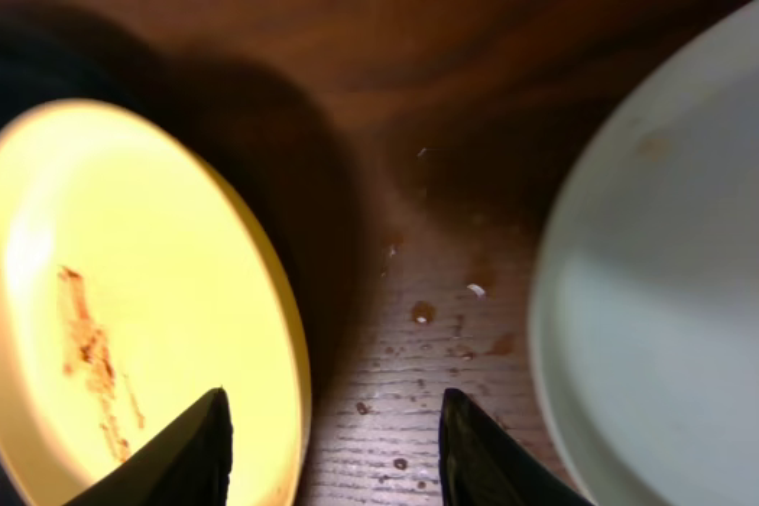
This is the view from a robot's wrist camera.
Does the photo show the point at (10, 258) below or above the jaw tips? above
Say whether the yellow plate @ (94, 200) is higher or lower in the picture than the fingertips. higher
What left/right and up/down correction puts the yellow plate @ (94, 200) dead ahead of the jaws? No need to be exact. left 0.10 metres / up 0.01 metres
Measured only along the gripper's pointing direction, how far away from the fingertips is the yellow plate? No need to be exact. 0.12 metres
